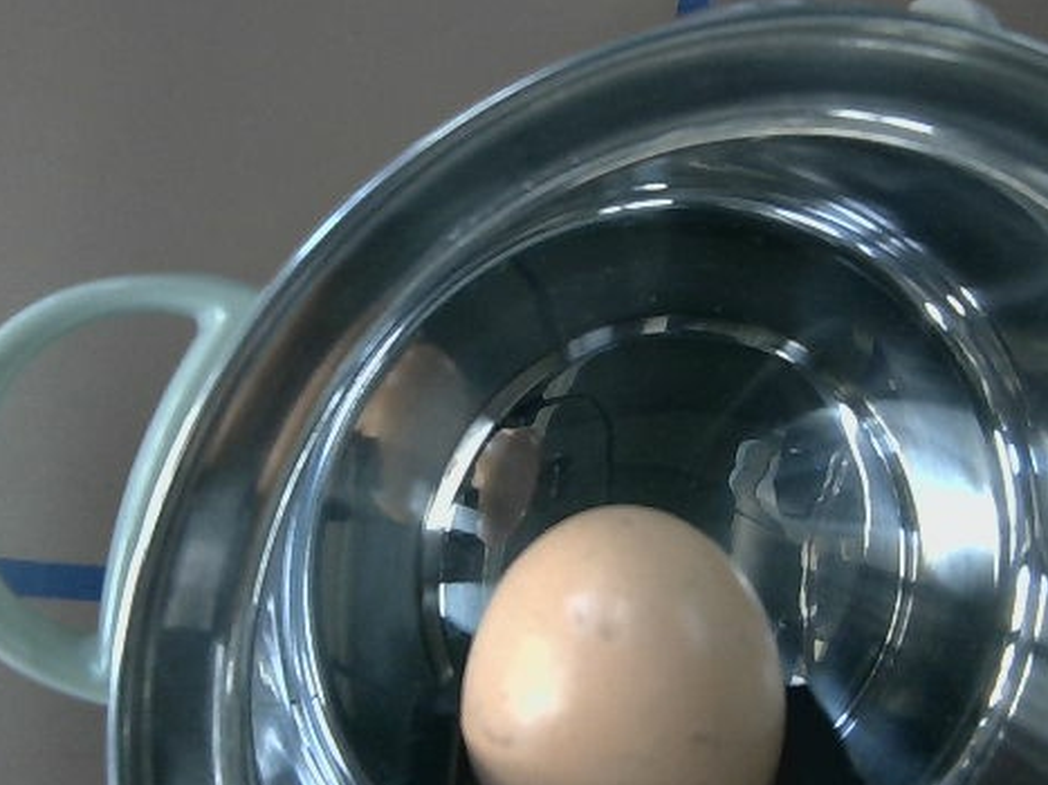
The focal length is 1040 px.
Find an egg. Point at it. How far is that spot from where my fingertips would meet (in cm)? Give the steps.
Where the fingertips would meet: pixel (613, 748), depth ≈ 16.0 cm
Egg: pixel (624, 696), depth ≈ 12.1 cm
Ahead = object depth − fingertip depth = 12.1 − 16.0 = -3.9 cm
Right of the fingertips ≈ -0.2 cm
Down from the fingertips ≈ -2.1 cm
Straight-line distance = √(ahead² + right² + down²) = √((-3.9)² + (-0.2)² + (-2.1)²) = 4.4 cm
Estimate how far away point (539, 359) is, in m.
0.266
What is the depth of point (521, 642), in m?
0.127
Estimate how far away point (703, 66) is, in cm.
17.5
